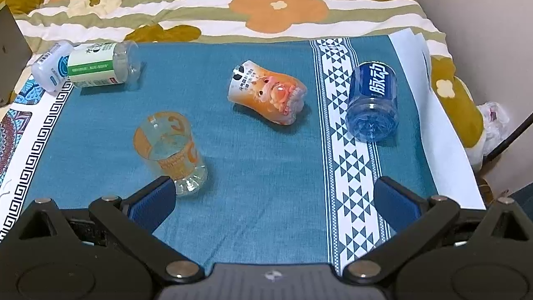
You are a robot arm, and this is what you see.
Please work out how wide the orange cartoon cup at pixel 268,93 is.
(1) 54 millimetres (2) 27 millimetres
1
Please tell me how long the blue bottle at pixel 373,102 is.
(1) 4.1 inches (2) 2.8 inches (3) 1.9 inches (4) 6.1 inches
1
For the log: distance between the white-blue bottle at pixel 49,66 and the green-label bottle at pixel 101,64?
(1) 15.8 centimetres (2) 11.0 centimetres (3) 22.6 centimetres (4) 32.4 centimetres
2
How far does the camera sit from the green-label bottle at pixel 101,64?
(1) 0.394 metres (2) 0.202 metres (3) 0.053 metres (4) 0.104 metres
1
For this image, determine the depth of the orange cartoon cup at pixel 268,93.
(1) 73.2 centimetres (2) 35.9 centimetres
2
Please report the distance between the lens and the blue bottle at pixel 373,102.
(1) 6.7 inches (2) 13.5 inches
2
